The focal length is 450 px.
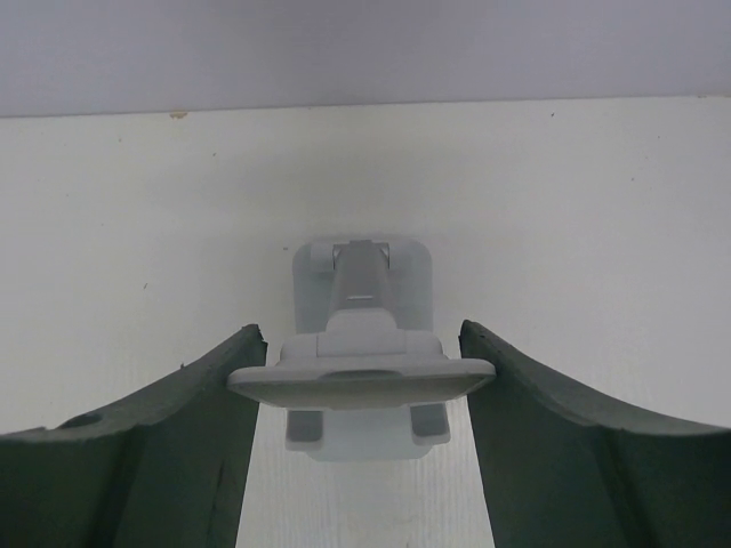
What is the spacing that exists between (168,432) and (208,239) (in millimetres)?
182

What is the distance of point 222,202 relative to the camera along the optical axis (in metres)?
0.245

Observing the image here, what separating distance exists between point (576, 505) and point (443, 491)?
0.592 ft

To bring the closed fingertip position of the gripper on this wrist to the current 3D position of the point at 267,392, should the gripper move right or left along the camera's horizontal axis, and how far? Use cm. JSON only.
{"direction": "left", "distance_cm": 2.2}

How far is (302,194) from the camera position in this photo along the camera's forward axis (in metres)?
0.246

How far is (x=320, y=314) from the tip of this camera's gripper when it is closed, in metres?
0.082

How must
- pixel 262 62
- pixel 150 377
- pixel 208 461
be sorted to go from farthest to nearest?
pixel 150 377, pixel 262 62, pixel 208 461

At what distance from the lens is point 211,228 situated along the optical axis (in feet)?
0.800

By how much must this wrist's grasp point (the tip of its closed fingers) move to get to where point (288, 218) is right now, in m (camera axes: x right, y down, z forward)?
(-0.042, -0.051, 0.095)

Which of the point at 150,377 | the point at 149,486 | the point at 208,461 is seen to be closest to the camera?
the point at 149,486

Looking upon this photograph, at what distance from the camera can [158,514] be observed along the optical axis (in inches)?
2.86

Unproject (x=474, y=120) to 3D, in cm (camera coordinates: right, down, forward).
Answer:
(6.0, -9.0, 24.9)

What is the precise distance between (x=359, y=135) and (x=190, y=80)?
0.090 metres

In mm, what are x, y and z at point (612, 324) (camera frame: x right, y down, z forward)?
(133, 24, 239)

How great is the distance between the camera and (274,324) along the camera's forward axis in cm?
23.9

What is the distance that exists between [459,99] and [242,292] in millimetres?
160

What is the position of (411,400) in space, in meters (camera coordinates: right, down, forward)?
(0.011, 0.030, 0.111)

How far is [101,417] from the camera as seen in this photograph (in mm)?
77

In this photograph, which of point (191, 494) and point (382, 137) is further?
point (382, 137)

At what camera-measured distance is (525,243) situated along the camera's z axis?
243 mm

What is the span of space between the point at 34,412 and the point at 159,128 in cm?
16.8

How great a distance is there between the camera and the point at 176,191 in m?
0.246

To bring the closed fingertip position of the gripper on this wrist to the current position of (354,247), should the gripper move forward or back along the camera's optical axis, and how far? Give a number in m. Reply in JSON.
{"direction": "forward", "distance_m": 0.054}

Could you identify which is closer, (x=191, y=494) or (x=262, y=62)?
(x=191, y=494)

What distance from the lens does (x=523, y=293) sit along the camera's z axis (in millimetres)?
241

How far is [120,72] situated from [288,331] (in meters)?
0.150

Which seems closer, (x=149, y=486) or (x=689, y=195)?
(x=149, y=486)
